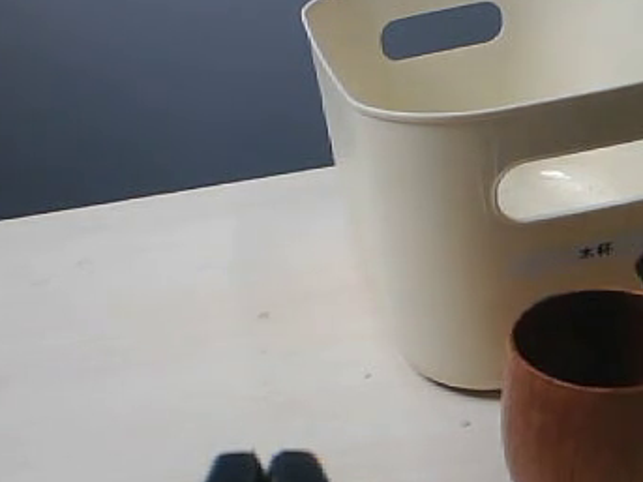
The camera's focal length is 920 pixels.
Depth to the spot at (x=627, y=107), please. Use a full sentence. The distance from the camera to the spot at (x=627, y=107) is 38.1 cm.
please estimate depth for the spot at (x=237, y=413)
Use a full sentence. Looking through the camera, the spot at (x=237, y=413) is about 46.8 cm away.
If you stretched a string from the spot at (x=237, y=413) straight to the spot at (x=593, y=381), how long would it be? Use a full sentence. The spot at (x=237, y=413) and the spot at (x=593, y=381) are 17.5 cm apart.
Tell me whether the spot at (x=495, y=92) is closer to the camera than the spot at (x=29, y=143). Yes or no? yes
